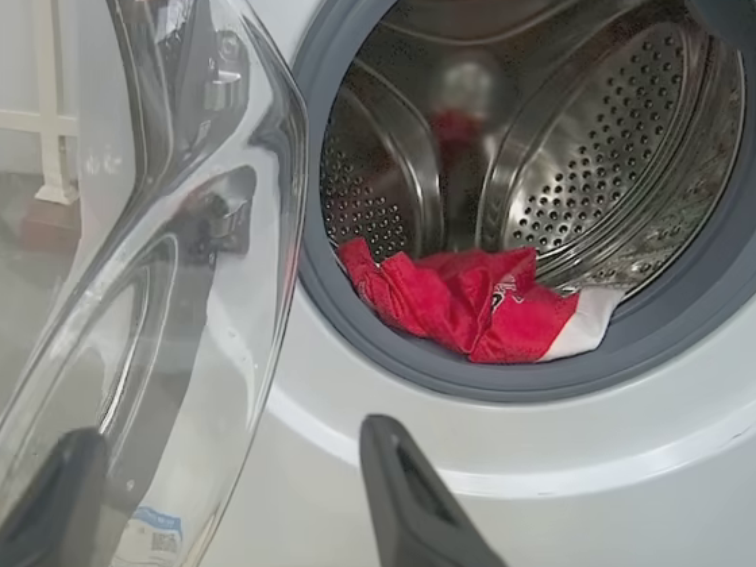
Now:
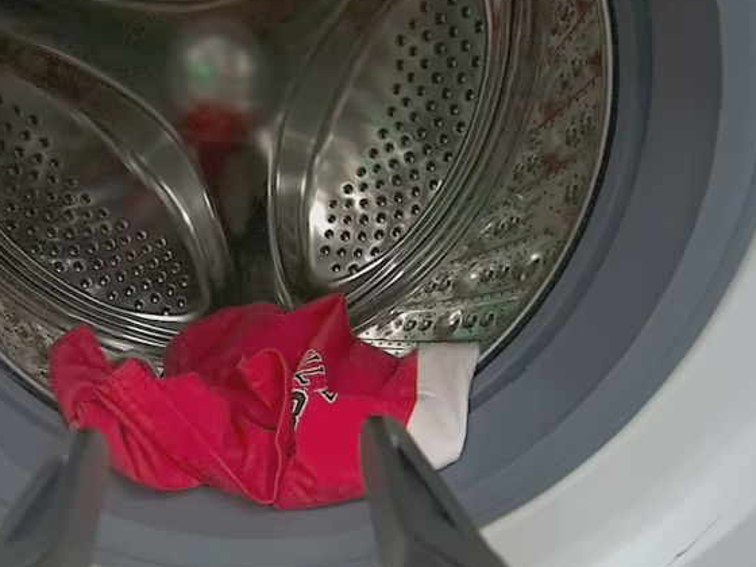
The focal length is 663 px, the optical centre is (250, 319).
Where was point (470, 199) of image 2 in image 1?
[644, 211]
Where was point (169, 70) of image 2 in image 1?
[431, 84]
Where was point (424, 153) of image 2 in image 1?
[613, 170]
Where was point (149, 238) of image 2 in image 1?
[385, 203]
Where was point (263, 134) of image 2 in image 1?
[490, 138]
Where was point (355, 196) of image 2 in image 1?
[550, 196]
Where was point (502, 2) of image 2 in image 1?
[698, 62]
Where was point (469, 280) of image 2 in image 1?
[630, 271]
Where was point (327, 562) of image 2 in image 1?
[501, 387]
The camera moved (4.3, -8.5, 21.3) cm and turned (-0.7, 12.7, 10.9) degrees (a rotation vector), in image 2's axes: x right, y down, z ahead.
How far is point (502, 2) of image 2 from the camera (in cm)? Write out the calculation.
Match in image 1: (698, 62)
Lens distortion: too large to triangulate
Depth by eye ≈ 48.3 cm
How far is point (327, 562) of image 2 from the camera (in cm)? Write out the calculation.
Match in image 1: (501, 387)
Lens distortion: small
Corrected for the turn = (501, 387) rotated by (0.7, -12.7, -10.9) degrees = (351, 343)
Shift in y = 343 − 562 = -219 px
Pixels from centre = 343 − 319 = 24 px
Depth = (focal length × move down − pixels from centre × move ahead) ÷ shift = (663 × (-8.5) − 24 × 21.3) ÷ (-219) = (-5635.5 − 511.2) ÷ (-219) = -6146.7 ÷ (-219) = 28.1 cm
